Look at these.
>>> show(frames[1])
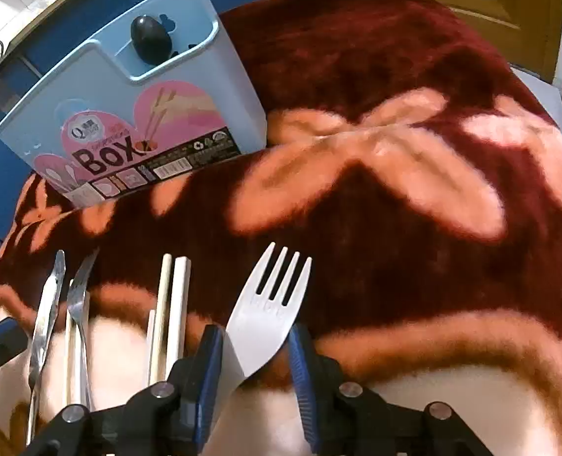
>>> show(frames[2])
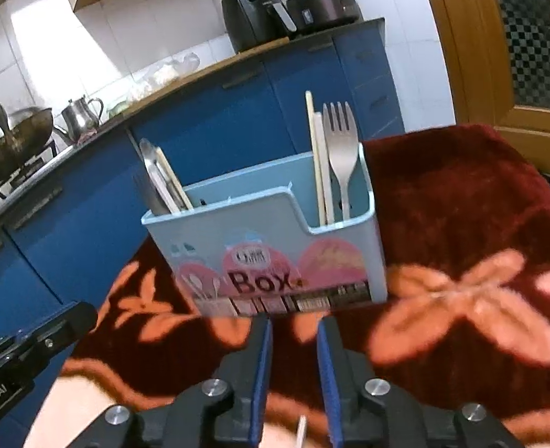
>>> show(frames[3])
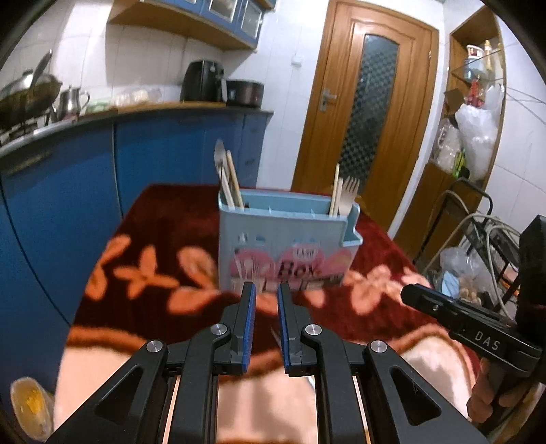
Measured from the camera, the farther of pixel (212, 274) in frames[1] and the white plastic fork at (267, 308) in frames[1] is pixel (212, 274) in frames[1].
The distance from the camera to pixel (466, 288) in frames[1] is 105mm.
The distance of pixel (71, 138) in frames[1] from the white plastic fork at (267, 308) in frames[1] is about 167mm.
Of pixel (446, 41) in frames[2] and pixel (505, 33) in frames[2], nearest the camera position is pixel (505, 33) in frames[2].
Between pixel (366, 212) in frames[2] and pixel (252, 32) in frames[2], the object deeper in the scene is pixel (252, 32) in frames[2].
